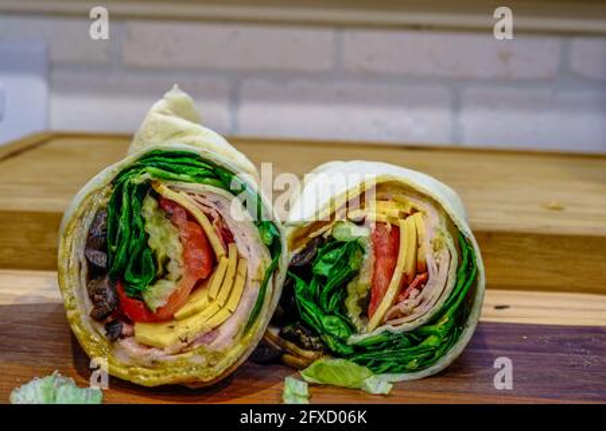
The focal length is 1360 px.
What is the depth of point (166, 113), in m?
0.53
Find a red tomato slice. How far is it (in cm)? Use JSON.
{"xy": [190, 268], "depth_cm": 45.3}
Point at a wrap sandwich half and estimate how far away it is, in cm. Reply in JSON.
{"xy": [171, 256], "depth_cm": 45.3}
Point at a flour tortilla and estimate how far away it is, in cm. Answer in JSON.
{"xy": [96, 195], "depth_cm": 45.7}
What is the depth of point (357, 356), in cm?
46.8
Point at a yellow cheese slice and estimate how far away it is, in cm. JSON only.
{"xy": [395, 279], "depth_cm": 46.5}
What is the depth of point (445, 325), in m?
0.47
